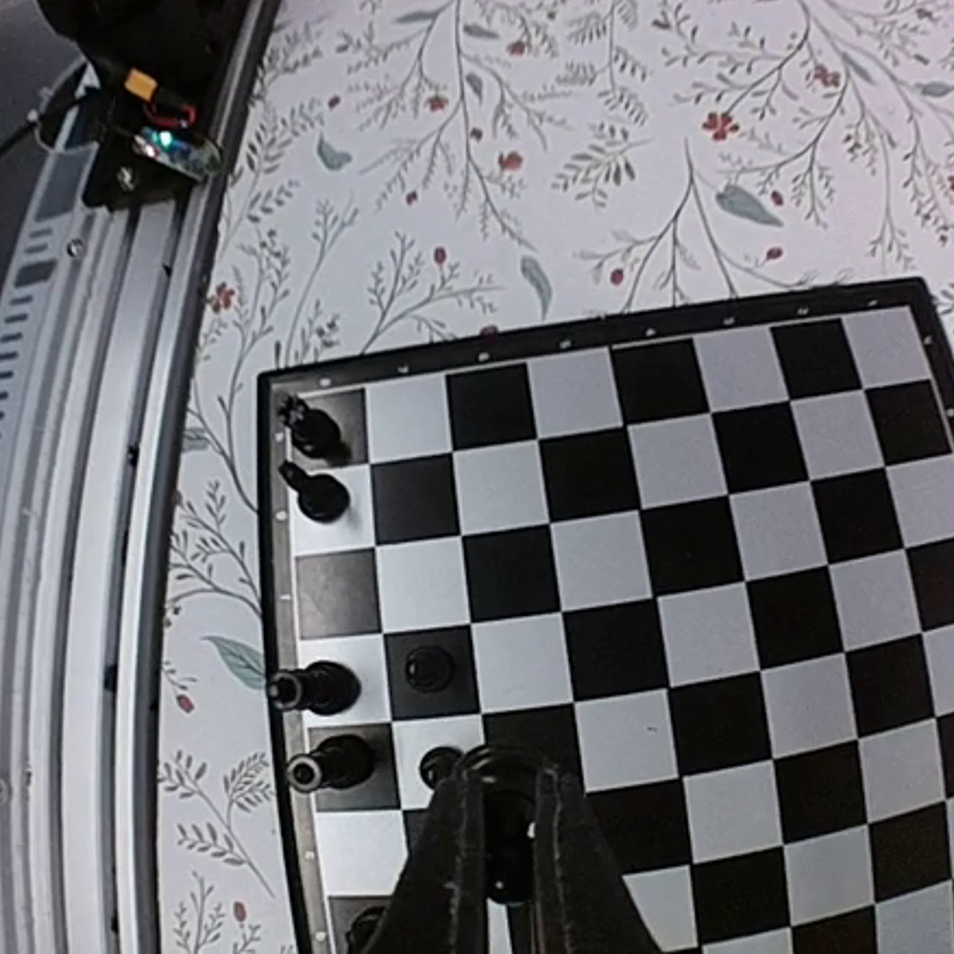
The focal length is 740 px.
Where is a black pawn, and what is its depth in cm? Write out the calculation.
Position in the image: (325, 497)
Opposite edges: (283, 478), (346, 510)
Size in pixels = sqrt((346 - 283)^2 + (510 - 478)^2) = 71 px
Physical size: about 2.6 cm
Depth = focal length * physical size / size in pixels = 740 * 2.6 / 71 = 27.1 cm
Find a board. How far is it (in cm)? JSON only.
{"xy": [698, 539], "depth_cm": 25.1}
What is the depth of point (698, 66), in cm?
34.6
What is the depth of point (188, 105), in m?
0.330
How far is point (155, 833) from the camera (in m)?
0.250
